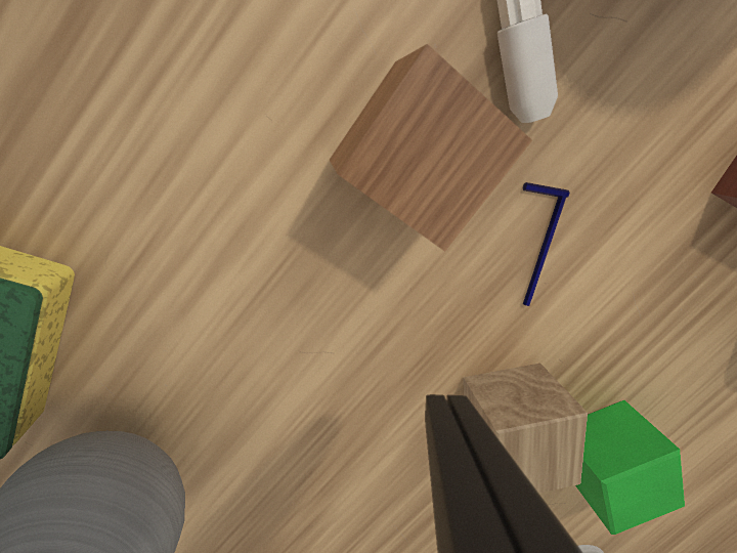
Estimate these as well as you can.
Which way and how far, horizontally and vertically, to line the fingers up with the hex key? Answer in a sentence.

The move is 5.7 cm right and 3.9 cm up.

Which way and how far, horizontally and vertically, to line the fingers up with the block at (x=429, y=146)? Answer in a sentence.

The move is 0.3 cm left and 7.0 cm up.

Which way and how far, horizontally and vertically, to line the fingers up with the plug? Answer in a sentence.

The move is 3.3 cm right and 10.1 cm up.

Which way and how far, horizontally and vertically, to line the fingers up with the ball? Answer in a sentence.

The move is 11.2 cm left and 4.2 cm down.

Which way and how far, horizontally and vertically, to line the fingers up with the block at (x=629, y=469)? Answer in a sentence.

The move is 9.6 cm right and 6.6 cm down.

